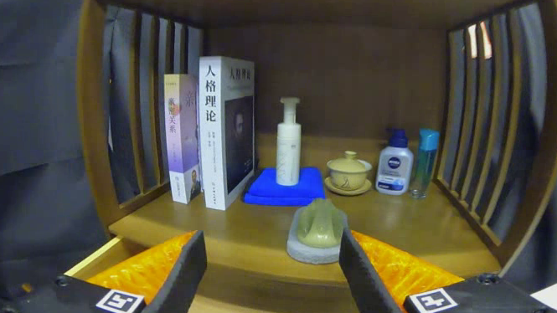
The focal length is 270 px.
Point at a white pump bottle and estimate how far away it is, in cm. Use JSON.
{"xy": [288, 142], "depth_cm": 49.0}
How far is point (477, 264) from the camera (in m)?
0.226
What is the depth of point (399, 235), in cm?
32.7
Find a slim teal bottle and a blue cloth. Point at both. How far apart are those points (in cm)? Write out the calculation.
Slim teal bottle: pixel (429, 135), depth ~ 41.0 cm
Blue cloth: pixel (273, 194), depth ~ 44.2 cm
Gap in the image plane ~ 28.3 cm
Depth gap = 44.2 - 41.0 = 3.2 cm
Distance = sqrt(gap in the image plane**2 + depth gap**2) = sqrt(28.3**2 + 3.2**2) = 28.5 cm
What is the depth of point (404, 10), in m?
0.359
